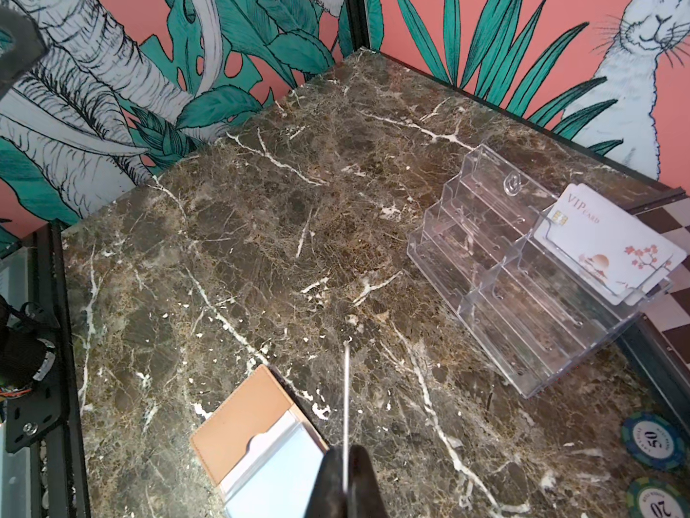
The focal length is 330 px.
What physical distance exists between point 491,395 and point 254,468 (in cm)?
23.8

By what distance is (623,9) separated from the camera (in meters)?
0.376

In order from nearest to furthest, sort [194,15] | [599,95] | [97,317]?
1. [599,95]
2. [97,317]
3. [194,15]

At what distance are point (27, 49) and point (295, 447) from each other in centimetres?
32.9

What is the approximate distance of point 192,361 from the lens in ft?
1.304

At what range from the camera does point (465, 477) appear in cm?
27.6

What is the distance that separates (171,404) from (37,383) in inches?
7.95

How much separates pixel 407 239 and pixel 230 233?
0.889 feet

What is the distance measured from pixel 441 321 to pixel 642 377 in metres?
0.177

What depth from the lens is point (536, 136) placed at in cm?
48.1

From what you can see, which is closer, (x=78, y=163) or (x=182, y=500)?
(x=182, y=500)

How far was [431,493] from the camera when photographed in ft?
0.901

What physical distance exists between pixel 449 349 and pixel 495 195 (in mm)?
156

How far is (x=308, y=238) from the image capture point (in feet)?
1.533

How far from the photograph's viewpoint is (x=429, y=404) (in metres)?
0.315

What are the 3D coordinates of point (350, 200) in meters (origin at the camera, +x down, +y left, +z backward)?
(-0.080, -0.008, -0.492)

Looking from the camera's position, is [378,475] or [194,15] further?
[194,15]

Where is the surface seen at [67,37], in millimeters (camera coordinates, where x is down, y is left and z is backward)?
(-313, 422, -512)

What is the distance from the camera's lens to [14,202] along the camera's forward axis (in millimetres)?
589

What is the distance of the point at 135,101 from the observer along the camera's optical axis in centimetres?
60.4

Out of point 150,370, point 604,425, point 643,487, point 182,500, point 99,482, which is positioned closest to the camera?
point 643,487

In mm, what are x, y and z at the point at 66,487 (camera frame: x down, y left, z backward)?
(234, 306, -343)

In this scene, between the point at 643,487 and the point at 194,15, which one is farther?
the point at 194,15
